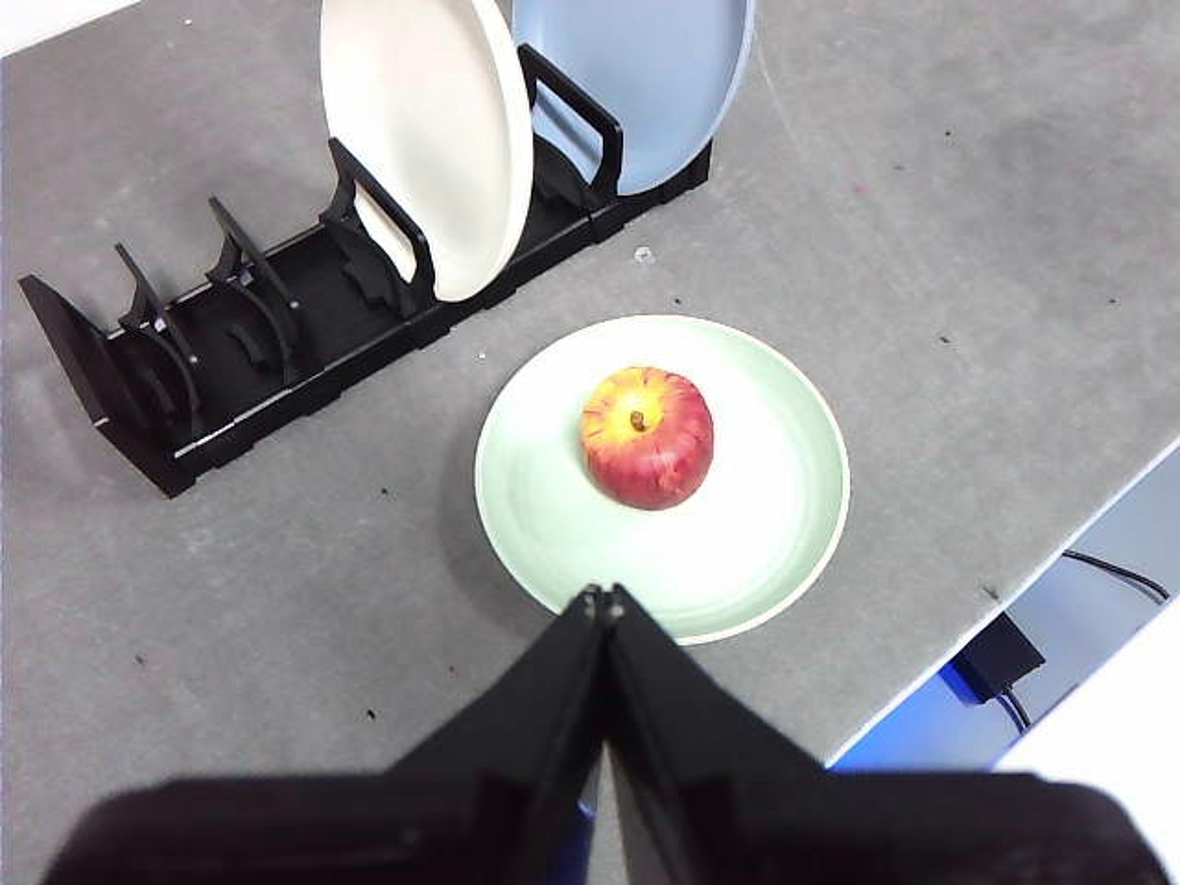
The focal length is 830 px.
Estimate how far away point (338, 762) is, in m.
0.407
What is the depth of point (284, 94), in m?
0.658
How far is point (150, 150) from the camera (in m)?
0.630
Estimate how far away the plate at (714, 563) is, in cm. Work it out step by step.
Real span ≈ 20.2 cm
Edge pixels: (483, 429), (843, 519)
Span in pixels = √((843 − 483)² + (519 − 429)²) = 371 px
Depth = focal length × real span ÷ span in pixels = 830 × 20.2 ÷ 371 = 45.2 cm
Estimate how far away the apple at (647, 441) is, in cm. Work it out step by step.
Real span ≈ 7.3 cm
Edge pixels: (647, 367), (647, 507)
Span in pixels = 507 − 367 = 140 px
Depth = focal length × real span ÷ span in pixels = 830 × 7.3 ÷ 140 = 43.3 cm
